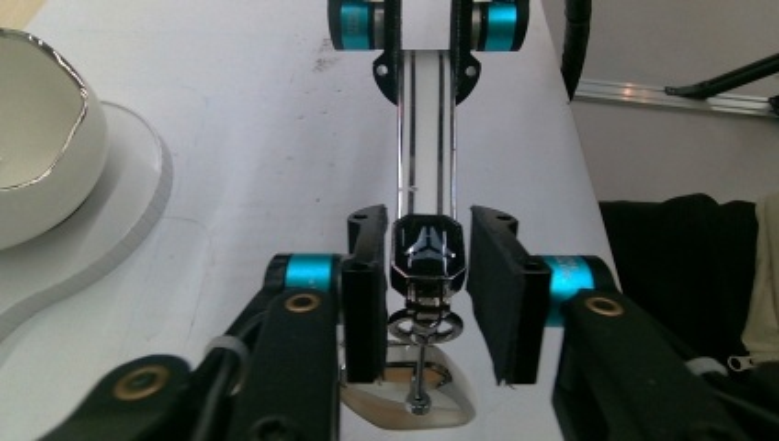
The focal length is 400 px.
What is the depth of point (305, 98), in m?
0.333
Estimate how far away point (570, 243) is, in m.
0.268
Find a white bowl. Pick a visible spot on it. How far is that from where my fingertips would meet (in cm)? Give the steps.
Where the fingertips would meet: at (423, 246), depth ≈ 11.4 cm
White bowl: at (52, 118), depth ≈ 25.9 cm
Forward = object depth - fingertip depth = 25.9 - 11.4 = 14.5 cm
Right of the fingertips ≈ -23.1 cm
Down from the fingertips ≈ -7.4 cm
Straight-line distance = √(forward² + right² + down²) = √(14.5² + (-23.1)² + (-7.4)²) = 28.3 cm
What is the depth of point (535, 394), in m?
0.220
